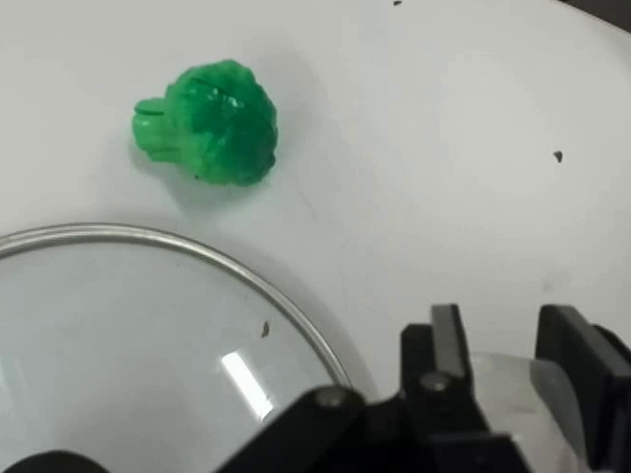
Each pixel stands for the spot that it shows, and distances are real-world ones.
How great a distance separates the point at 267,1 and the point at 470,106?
113mm

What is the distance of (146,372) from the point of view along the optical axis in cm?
31.0

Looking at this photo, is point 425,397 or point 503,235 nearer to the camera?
point 425,397

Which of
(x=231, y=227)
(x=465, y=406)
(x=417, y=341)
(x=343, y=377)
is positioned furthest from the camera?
(x=231, y=227)

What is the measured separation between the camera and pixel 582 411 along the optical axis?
0.488ft

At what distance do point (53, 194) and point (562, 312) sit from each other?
25.4 cm

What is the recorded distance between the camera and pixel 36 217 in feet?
1.102

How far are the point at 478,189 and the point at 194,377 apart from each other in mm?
156

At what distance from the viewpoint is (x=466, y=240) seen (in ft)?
1.046

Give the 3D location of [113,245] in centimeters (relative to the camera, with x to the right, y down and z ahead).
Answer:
(-9.1, 0.5, 32.6)

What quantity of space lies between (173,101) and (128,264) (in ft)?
0.266

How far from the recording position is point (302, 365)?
0.304 metres

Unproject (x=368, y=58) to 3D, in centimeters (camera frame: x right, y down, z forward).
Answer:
(2.6, -8.7, 34.3)

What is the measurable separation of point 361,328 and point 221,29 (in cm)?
16.2

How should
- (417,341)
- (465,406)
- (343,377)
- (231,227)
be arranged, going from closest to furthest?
(465,406)
(417,341)
(343,377)
(231,227)

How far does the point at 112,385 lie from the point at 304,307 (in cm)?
9.0

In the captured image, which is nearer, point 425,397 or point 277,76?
point 425,397

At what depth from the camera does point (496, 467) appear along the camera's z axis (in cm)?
9.4

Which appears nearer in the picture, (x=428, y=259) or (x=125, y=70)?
(x=428, y=259)

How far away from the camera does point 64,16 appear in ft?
1.178

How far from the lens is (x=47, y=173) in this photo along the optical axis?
340 mm

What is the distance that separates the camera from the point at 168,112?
0.951 feet

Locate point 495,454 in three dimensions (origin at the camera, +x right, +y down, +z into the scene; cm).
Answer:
(2.6, 3.2, 9.7)
